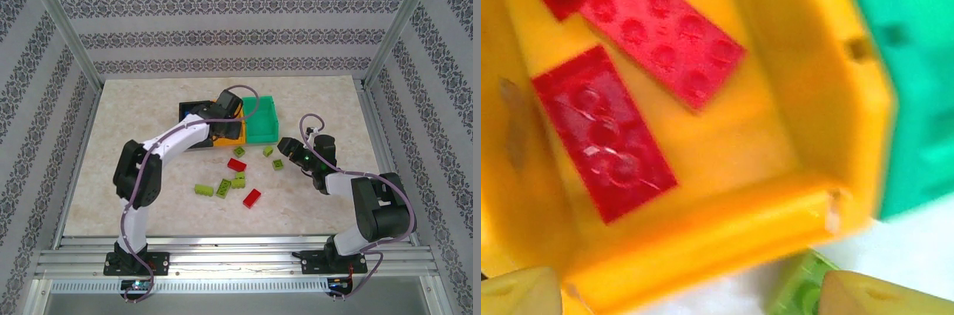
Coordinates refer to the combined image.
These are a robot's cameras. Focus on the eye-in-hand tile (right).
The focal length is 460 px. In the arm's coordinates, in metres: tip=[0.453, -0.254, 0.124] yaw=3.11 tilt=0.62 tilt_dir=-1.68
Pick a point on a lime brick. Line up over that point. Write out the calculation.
Lime brick: pixel (797, 302)
Where the gripper would land: (679, 256)
Offset right in the picture ≈ 0.046 m
Offset up in the picture ≈ -0.020 m
Picture right, in the arm's axes = (cos(yaw), sin(yaw)) = (cos(3.11), sin(3.11)) = (-1.000, 0.032)
Picture up, in the arm's axes = (-sin(yaw), cos(yaw)) = (-0.032, -1.000)
Move = offset right × picture right + offset up × picture up = 0.046 × (-1.000, 0.032) + (-0.020) × (-0.032, -1.000) = (-0.045, 0.021) m
Goal = tip + move = (0.453, -0.254) + (-0.045, 0.021) = (0.408, -0.233) m
Length of the move = √((-0.045)² + 0.021²) = 0.050 m
Lined up before the move (within 0.02 m)? 0.050 ≥ 0.02, so no
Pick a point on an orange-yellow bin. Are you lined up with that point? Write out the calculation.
Orange-yellow bin: pixel (835, 61)
Where the gripper would land: (679, 256)
Offset right in the picture ≈ 0.043 m
Offset up in the picture ≈ 0.058 m
Picture right, in the arm's axes = (cos(yaw), sin(yaw)) = (cos(3.11), sin(3.11)) = (-1.000, 0.032)
Picture up, in the arm's axes = (-sin(yaw), cos(yaw)) = (-0.032, -1.000)
Move = offset right × picture right + offset up × picture up = 0.043 × (-1.000, 0.032) + 0.058 × (-0.032, -1.000) = (-0.045, -0.057) m
Goal = tip + move = (0.453, -0.254) + (-0.045, -0.057) = (0.408, -0.311) m
Length of the move = √((-0.045)² + (-0.057)²) = 0.073 m
Lined up (within 0.02 m)? 0.073 ≥ 0.02, so no
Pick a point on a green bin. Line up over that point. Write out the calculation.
Green bin: pixel (952, 14)
Where the gripper would land: (679, 256)
Offset right in the picture ≈ 0.124 m
Offset up in the picture ≈ 0.101 m
Picture right, in the arm's axes = (cos(yaw), sin(yaw)) = (cos(3.11), sin(3.11)) = (-1.000, 0.032)
Picture up, in the arm's axes = (-sin(yaw), cos(yaw)) = (-0.032, -1.000)
Move = offset right × picture right + offset up × picture up = 0.124 × (-1.000, 0.032) + 0.101 × (-0.032, -1.000) = (-0.127, -0.097) m
Goal = tip + move = (0.453, -0.254) + (-0.127, -0.097) = (0.326, -0.351) m
Length of the move = √((-0.127)² + (-0.097)²) = 0.160 m
Lined up before the move (within 0.02 m)? 0.160 ≥ 0.02, so no
